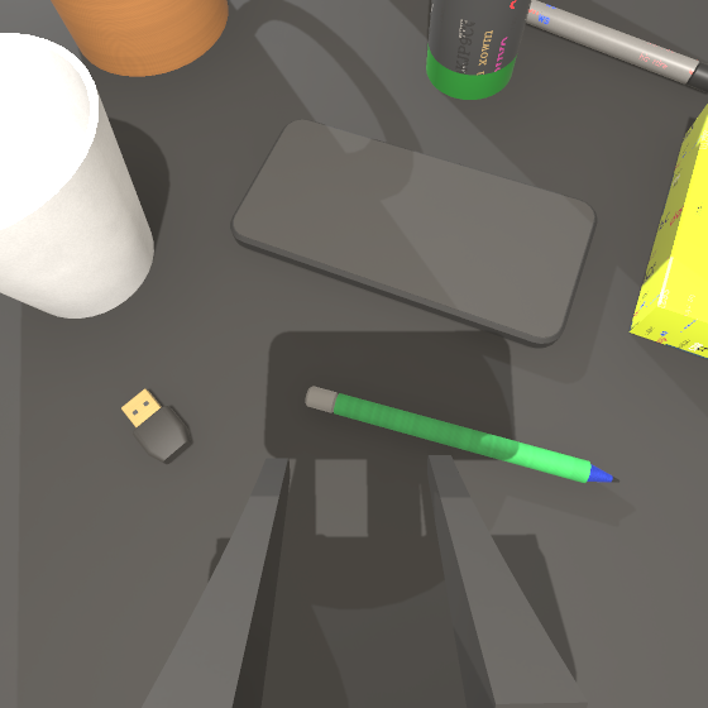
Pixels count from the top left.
From the viewpoint, the phone seen at (420, 230) is farther than the pen seen at (457, 436) by approximately thirty-three millimetres.
Comparing the cup seen at (86, 210) with the USB stick seen at (157, 427), the nearer to the camera is the cup.
In this image, the depth of pixel (347, 242) is roughly two hundred thirty-seven millimetres.
Pixel (372, 32) appears at a camera distance of two hundred ninety-three millimetres.
The distance from the camera to pixel (695, 223) is two hundred twelve millimetres.
Out of pixel (340, 616) and pixel (343, 379), the one further from the camera is pixel (343, 379).
The 3D distance between the pen seen at (457, 436) and the phone seen at (420, 230) comes to ninety-one millimetres.
Pixel (70, 230) sits one hundred eighty-two millimetres from the camera.
